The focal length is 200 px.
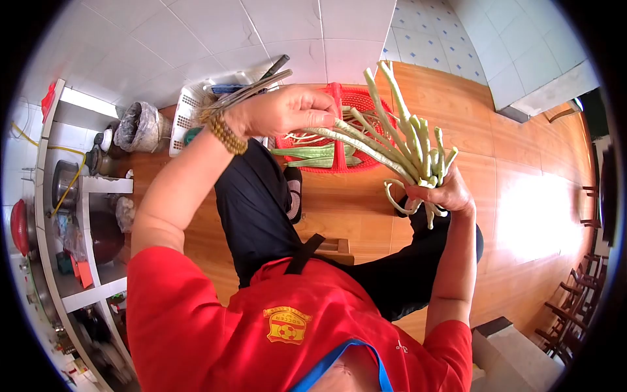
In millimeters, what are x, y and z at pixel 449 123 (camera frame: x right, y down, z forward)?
(664, -343, 743)

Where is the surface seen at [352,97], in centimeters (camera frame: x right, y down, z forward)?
(15.8, -37.0, 68.7)

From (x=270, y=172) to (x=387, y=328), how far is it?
362 mm

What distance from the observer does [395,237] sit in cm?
75.1

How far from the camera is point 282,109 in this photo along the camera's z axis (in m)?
0.200

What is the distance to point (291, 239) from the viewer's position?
437mm

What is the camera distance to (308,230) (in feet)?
2.638

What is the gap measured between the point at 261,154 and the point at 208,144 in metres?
0.189

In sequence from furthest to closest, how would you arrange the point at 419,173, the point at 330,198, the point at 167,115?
the point at 167,115 > the point at 330,198 > the point at 419,173

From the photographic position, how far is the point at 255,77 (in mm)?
698

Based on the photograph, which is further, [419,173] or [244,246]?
[244,246]

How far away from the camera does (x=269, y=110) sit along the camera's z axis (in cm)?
19.7

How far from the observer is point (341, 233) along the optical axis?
795 mm

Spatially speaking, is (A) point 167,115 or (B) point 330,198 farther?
(A) point 167,115

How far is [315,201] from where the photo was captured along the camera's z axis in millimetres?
797

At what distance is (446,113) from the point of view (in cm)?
74.3

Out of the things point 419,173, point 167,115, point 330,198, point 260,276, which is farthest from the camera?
point 167,115

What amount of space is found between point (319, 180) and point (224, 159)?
0.573 m

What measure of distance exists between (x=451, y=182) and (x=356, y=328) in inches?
9.15

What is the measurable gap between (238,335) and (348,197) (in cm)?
68.9

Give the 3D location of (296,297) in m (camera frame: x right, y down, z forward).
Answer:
(-0.017, 0.129, 0.232)

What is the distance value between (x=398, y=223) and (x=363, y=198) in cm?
17.7
